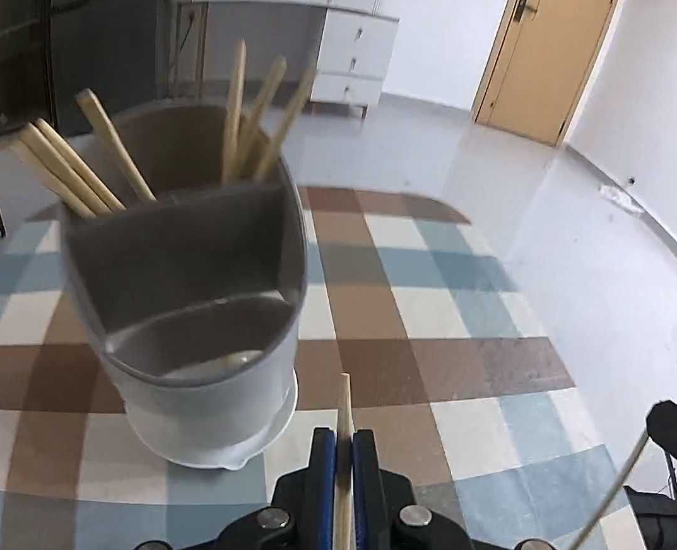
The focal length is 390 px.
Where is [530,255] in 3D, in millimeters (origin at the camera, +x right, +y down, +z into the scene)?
(643, -88, 1204)

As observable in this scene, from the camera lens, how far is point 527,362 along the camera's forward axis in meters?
0.329

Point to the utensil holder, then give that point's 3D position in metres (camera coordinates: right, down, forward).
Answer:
[203,321], at (-0.059, 0.019, 0.162)

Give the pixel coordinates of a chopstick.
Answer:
[342, 523]

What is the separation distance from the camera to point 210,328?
0.164 metres

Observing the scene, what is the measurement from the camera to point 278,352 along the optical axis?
0.166 m

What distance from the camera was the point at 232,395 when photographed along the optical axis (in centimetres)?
15.9

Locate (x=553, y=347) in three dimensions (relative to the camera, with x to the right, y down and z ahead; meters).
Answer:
(0.222, 0.066, 0.353)

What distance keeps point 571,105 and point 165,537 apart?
133.22 inches

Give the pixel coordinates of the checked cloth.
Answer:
[468,359]

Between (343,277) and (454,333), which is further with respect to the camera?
(343,277)

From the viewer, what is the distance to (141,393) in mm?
145

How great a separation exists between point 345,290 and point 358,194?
0.190 metres

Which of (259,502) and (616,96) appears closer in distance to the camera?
(259,502)

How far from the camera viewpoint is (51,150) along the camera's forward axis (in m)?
0.122

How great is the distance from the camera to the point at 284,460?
22.4 cm

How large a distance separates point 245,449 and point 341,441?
0.365 ft

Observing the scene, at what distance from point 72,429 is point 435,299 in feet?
1.091

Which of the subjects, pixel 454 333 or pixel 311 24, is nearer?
pixel 454 333

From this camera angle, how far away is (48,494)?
0.167 metres
